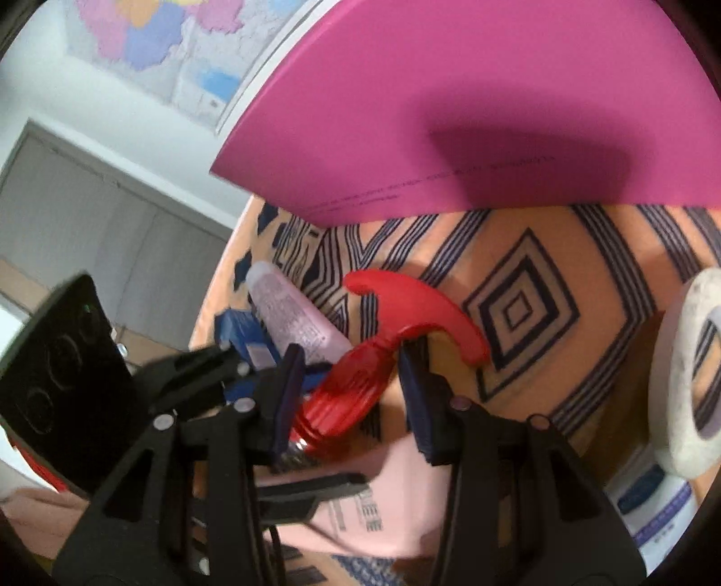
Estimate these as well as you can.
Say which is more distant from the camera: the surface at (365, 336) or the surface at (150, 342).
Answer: The surface at (150, 342) is the more distant one.
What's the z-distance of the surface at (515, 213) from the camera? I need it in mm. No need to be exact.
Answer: 106 millimetres, roughly.
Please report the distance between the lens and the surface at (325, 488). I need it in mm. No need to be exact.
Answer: About 76 millimetres.
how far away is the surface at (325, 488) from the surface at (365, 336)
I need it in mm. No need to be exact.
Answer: ~84 millimetres
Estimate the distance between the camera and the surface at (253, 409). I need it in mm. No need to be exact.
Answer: Depth: 75 millimetres.
